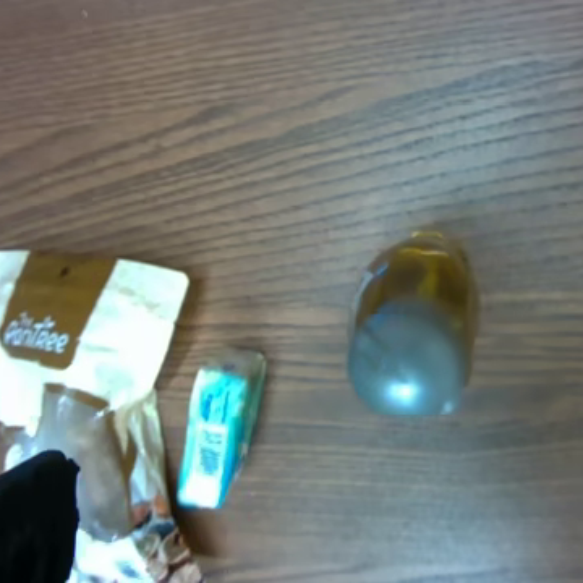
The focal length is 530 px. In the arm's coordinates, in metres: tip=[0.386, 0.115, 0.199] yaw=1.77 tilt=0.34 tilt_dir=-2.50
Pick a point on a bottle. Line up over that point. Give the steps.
Bottle: pixel (413, 318)
Spot straight below the gripper: (375, 408)
Gap right in the image ≈ 0.009 m
Gap up in the image ≈ 0.023 m
Image right, in the arm's axes = (cos(yaw), sin(yaw)) = (cos(1.77), sin(1.77)) = (-0.198, 0.980)
Image up, in the arm's axes = (-sin(yaw), cos(yaw)) = (-0.980, -0.198)
Move = gap right × image right + gap up × image up = 0.009 × (-0.198, 0.980) + 0.023 × (-0.980, -0.198) = (-0.024, 0.004) m
New position = tip + move = (0.386, 0.115) + (-0.024, 0.004) = (0.362, 0.119) m
Distance to move = √((-0.024)² + 0.004²) = 0.024 m
Lined up already (within 0.02 m)? 0.024 ≥ 0.02, so no
